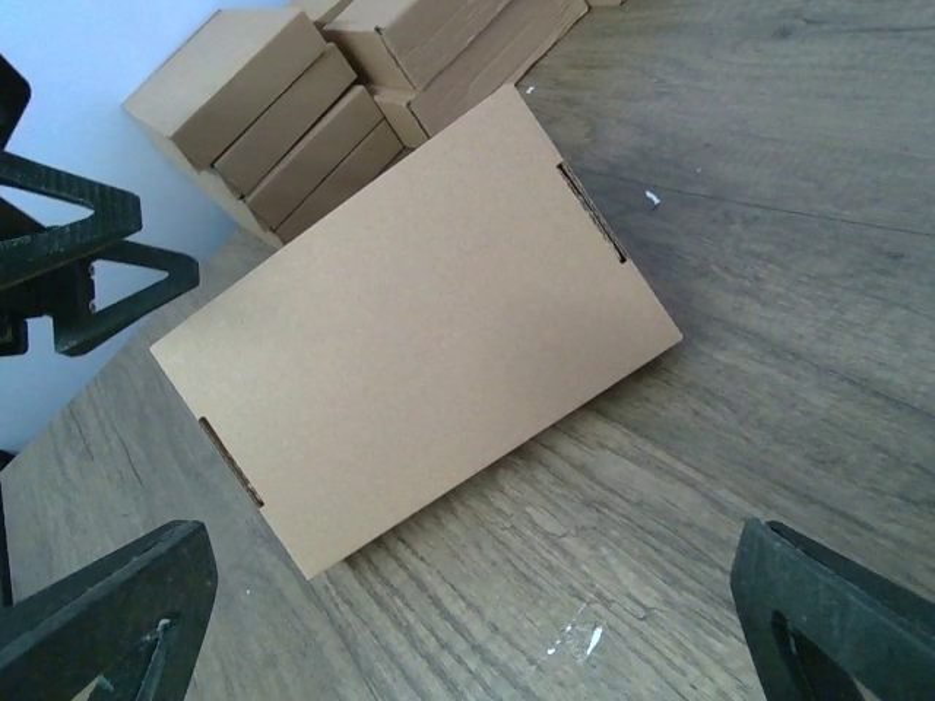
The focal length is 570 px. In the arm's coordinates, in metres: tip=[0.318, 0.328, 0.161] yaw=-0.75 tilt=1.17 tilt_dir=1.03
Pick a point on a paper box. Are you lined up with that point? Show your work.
Paper box: pixel (465, 303)
Where the gripper would land if lowered straight down: (662, 689)
Error right in the image ≈ -0.039 m
Error up in the image ≈ 0.137 m
Image right, in the arm's axes = (cos(yaw), sin(yaw)) = (cos(-0.75), sin(-0.75)) = (0.732, -0.682)
Image up, in the arm's axes = (-sin(yaw), cos(yaw)) = (0.682, 0.732)
Move = error right × image right + error up × image up = -0.039 × (0.732, -0.682) + 0.137 × (0.682, 0.732) = (0.065, 0.127) m
Target = tip + move = (0.318, 0.328) + (0.065, 0.127) = (0.383, 0.455) m
Length of the move = √(0.065² + 0.127²) = 0.143 m
Lined up (within 0.02 m)? 0.143 ≥ 0.02, so no
